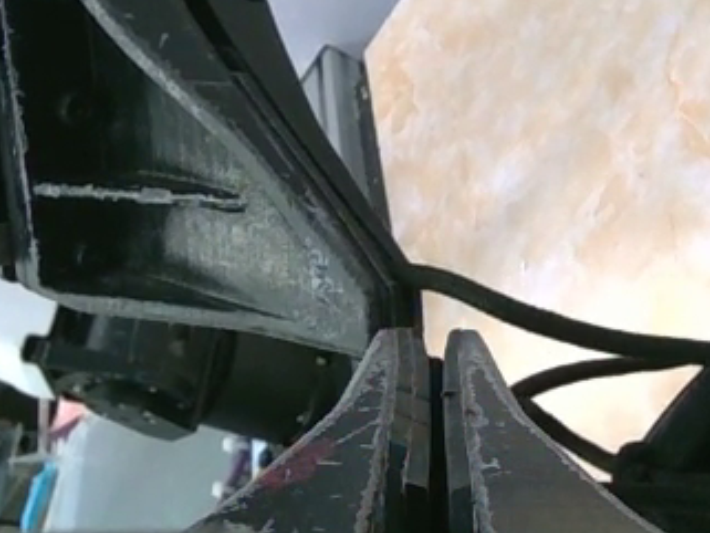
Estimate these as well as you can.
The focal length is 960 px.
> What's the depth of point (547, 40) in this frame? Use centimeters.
~46.8 centimeters.
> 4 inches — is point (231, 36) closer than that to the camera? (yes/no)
No.
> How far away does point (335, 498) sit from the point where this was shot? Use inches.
~3.3 inches.
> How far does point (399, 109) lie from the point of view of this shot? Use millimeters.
~597 millimeters.
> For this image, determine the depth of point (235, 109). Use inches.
~6.9 inches.
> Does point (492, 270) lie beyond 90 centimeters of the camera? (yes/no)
No.
